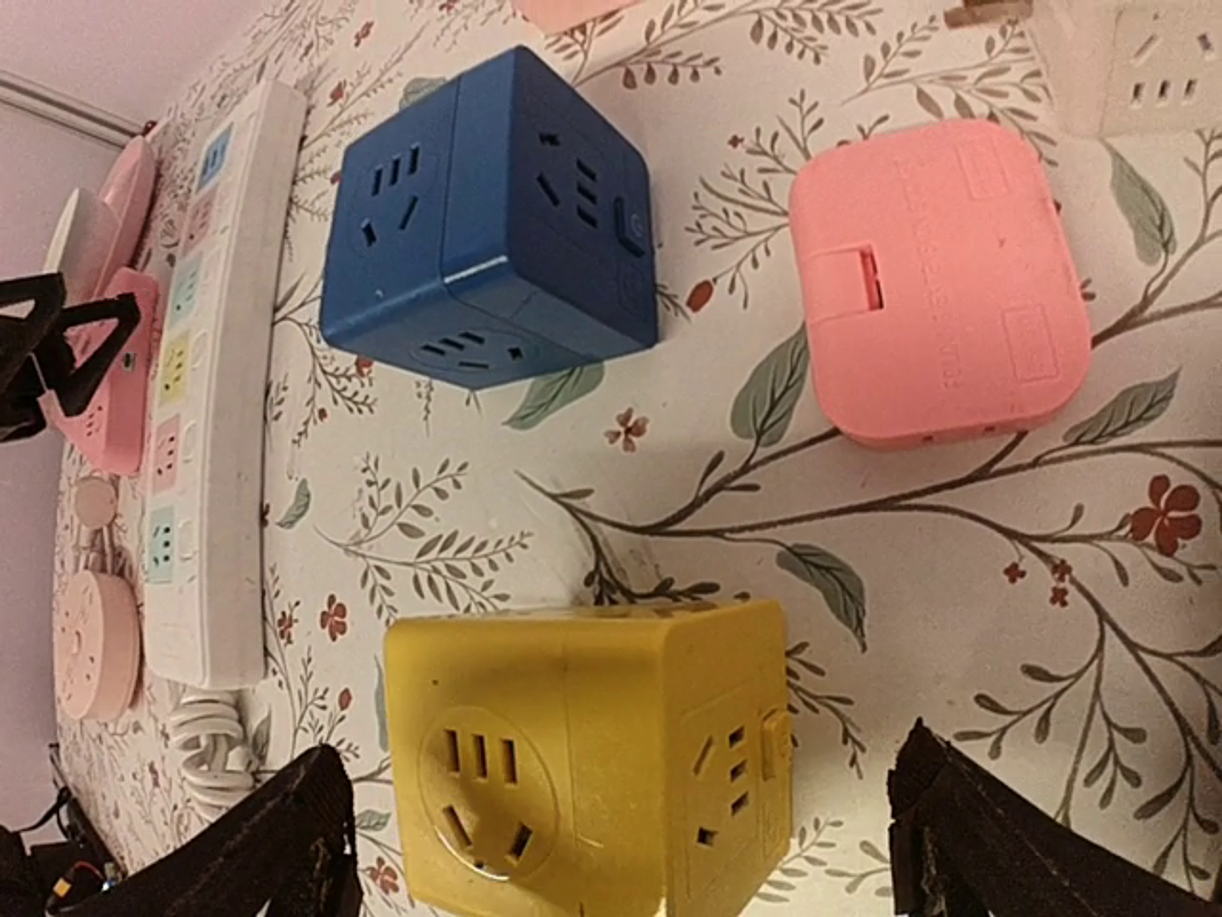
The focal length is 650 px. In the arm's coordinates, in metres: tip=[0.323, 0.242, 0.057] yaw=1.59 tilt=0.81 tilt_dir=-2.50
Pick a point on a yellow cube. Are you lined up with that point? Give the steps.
Yellow cube: pixel (592, 755)
Spot straight below the gripper: (623, 788)
Offset right in the picture ≈ 0.000 m
Offset up in the picture ≈ 0.008 m
Picture right, in the arm's axes = (cos(yaw), sin(yaw)) = (cos(1.59), sin(1.59)) = (-0.019, 1.000)
Picture up, in the arm's axes = (-sin(yaw), cos(yaw)) = (-1.000, -0.019)
Move = offset right * picture right + offset up * picture up = 0.000 * (-0.019, 1.000) + 0.008 * (-1.000, -0.019) = (-0.008, 0.000) m
New position = tip + move = (0.323, 0.242) + (-0.008, 0.000) = (0.315, 0.242) m
Length of the move = sqrt((-0.008)^2 + 0.000^2) = 0.008 m
Lined up (within 0.02 m)? 0.008 < 0.02, so yes
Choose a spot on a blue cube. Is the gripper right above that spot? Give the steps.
Blue cube: pixel (489, 253)
Spot straight below the gripper: (623, 788)
Offset right in the picture ≈ -0.019 m
Offset up in the picture ≈ 0.091 m
Picture right, in the arm's axes = (cos(yaw), sin(yaw)) = (cos(1.59), sin(1.59)) = (-0.019, 1.000)
Picture up, in the arm's axes = (-sin(yaw), cos(yaw)) = (-1.000, -0.019)
Move = offset right * picture right + offset up * picture up = -0.019 * (-0.019, 1.000) + 0.091 * (-1.000, -0.019) = (-0.091, -0.021) m
New position = tip + move = (0.323, 0.242) + (-0.091, -0.021) = (0.232, 0.221) m
Length of the move = sqrt((-0.091)^2 + (-0.021)^2) = 0.093 m
Lined up (within 0.02 m)? 0.093 >= 0.02, so no
